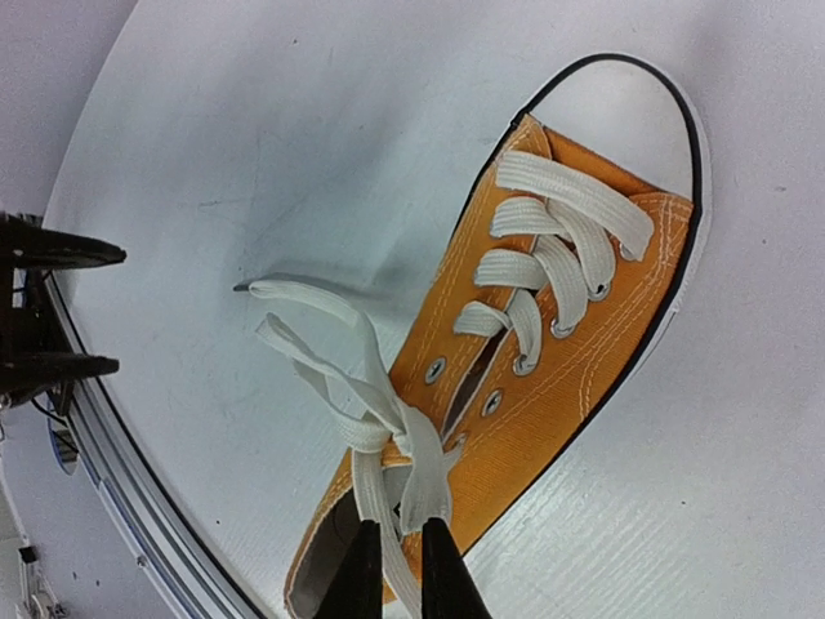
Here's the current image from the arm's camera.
> Advance the TCP 0.07 m along its approach direction: would it remain short of the shoe? Yes or no?
No.
> how far should the hand go to the side and up or down to be in front of the shoe
Measure in meters. Use signs: + is right and up.
[+0.046, +0.042]
